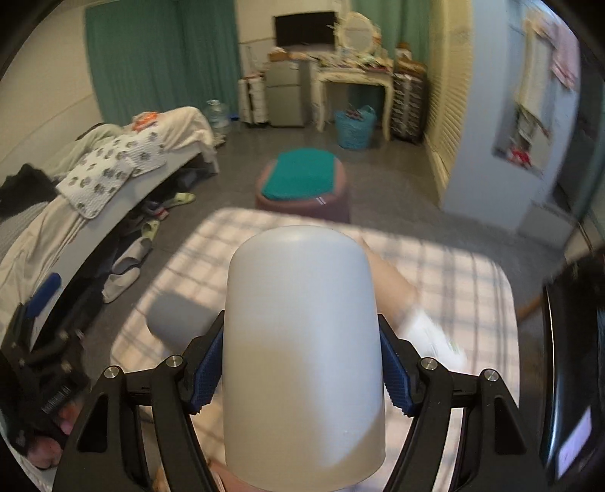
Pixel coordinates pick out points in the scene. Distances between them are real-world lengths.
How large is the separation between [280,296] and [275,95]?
274.6 centimetres

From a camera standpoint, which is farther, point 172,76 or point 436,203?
point 172,76

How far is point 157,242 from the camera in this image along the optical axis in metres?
1.211

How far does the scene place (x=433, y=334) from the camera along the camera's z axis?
0.649 feet

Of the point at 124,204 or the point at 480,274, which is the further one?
the point at 124,204

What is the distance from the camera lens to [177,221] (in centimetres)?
133.2

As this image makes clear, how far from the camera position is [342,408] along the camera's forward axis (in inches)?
2.54

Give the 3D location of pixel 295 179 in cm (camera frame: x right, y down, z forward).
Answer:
(-1.9, -20.8, 62.2)

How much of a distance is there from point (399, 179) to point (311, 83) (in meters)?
1.681

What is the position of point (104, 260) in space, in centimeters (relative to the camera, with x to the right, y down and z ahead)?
(-123.7, 4.1, 106.5)

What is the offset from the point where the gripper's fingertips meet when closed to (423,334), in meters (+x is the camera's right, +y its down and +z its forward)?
(0.118, 0.042, 0.069)

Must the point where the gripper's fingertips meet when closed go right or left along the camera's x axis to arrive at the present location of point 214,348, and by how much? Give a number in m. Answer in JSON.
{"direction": "left", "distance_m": 0.036}

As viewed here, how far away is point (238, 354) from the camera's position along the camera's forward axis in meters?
0.078

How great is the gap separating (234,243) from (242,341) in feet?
1.111

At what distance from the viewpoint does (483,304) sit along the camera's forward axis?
27.2 cm

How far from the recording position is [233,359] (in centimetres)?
7.9

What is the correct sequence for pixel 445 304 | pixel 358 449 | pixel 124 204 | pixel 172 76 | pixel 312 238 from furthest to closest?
pixel 172 76 > pixel 124 204 > pixel 445 304 > pixel 312 238 > pixel 358 449

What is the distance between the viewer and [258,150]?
2.008 meters

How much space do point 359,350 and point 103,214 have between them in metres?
1.336

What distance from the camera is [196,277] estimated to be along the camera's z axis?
1.166 ft

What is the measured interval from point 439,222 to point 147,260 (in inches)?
66.65

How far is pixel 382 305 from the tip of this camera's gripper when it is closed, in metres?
0.126

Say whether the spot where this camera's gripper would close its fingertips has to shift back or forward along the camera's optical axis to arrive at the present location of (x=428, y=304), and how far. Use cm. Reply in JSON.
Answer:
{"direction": "forward", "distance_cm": 15.9}

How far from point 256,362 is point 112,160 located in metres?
1.350

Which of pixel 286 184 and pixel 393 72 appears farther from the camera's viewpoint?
pixel 393 72

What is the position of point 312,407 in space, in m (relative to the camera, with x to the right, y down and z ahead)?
(0.003, 0.049, 0.064)

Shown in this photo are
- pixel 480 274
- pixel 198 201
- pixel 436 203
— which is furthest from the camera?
pixel 198 201
